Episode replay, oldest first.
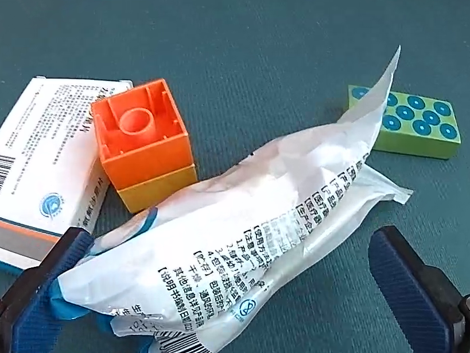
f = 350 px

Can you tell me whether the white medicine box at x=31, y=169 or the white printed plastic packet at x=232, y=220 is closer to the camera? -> The white printed plastic packet.
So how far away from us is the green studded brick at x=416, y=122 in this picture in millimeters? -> 155 millimetres.
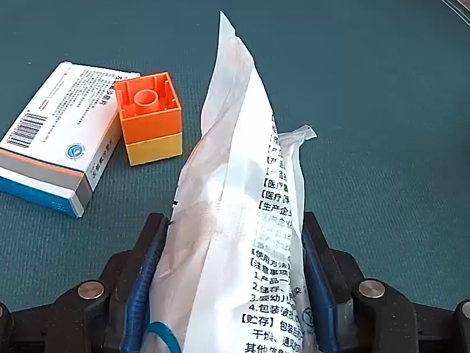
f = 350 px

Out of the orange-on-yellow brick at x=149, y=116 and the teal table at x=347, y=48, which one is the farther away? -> The teal table.
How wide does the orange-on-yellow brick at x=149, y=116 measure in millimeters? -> 32 millimetres.
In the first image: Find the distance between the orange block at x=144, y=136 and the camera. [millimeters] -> 123 millimetres.
